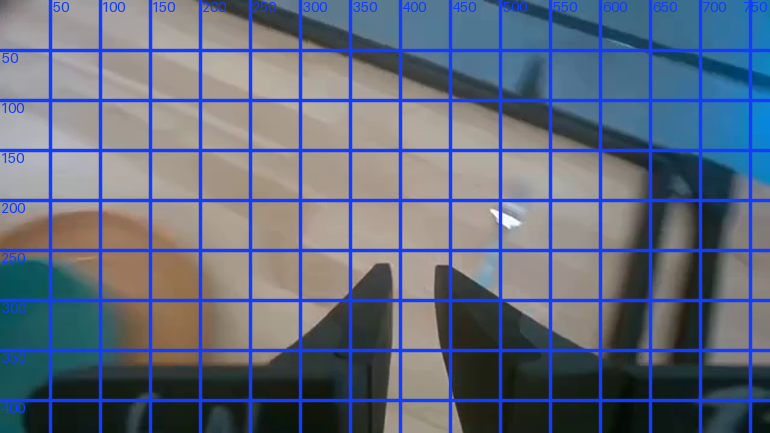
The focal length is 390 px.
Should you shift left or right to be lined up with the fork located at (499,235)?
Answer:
right
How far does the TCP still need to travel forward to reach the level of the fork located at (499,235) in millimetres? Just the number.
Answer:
280
